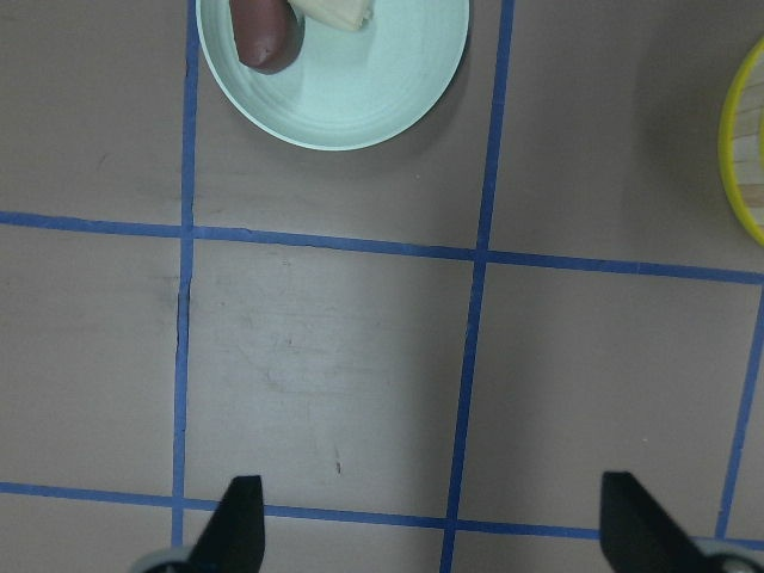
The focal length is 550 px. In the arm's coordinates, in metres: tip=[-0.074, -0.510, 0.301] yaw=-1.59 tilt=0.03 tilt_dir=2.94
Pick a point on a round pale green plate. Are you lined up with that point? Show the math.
Round pale green plate: pixel (356, 88)
Where the gripper would land: (402, 308)
Gap right in the picture ≈ -0.035 m
Gap up in the picture ≈ 0.175 m
Picture right, in the arm's axes = (cos(yaw), sin(yaw)) = (cos(-1.59), sin(-1.59)) = (-0.019, -1.000)
Picture up, in the arm's axes = (-sin(yaw), cos(yaw)) = (1.000, -0.019)
Move = gap right * picture right + gap up * picture up = -0.035 * (-0.019, -1.000) + 0.175 * (1.000, -0.019) = (0.176, 0.032) m
New position = tip + move = (-0.074, -0.510) + (0.176, 0.032) = (0.102, -0.478) m
Distance to move = sqrt(0.176^2 + 0.032^2) = 0.179 m
Lined up (within 0.02 m)? 0.179 >= 0.02, so no
